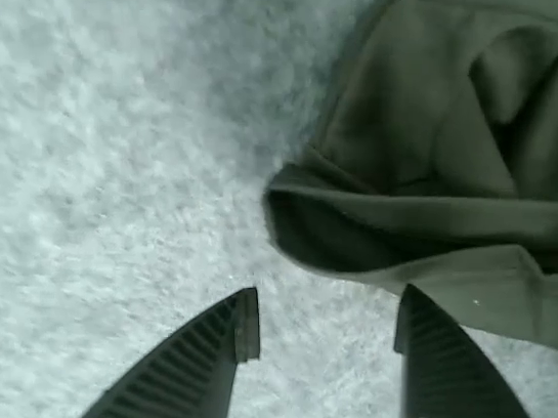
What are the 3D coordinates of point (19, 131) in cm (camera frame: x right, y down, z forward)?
(-8.2, -2.5, 15.0)

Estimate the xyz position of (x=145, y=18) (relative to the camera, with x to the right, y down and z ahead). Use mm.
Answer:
(-39, -55, 137)

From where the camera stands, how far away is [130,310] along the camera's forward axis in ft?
0.582

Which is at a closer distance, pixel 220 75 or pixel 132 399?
pixel 132 399

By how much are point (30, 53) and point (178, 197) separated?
6.1cm

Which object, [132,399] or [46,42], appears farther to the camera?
[46,42]

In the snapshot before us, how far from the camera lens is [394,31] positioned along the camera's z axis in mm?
139

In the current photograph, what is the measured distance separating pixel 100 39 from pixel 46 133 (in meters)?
0.036

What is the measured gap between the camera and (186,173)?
155mm

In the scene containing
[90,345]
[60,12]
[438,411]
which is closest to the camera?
[438,411]

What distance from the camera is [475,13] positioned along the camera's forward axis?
5.33 inches

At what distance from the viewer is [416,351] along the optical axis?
101 millimetres

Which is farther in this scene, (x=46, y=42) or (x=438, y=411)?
(x=46, y=42)

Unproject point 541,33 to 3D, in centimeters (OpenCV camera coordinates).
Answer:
(7.8, -5.2, 13.8)

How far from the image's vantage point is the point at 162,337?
183mm

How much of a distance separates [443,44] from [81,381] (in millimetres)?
184

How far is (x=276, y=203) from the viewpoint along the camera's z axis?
0.155 m

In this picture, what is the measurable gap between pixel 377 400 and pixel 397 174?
0.106m

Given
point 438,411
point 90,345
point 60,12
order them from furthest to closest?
point 90,345 > point 60,12 > point 438,411

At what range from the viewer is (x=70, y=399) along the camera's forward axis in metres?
0.194

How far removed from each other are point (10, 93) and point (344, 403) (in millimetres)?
171

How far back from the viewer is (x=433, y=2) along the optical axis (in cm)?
13.8

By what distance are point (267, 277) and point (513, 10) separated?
0.116m
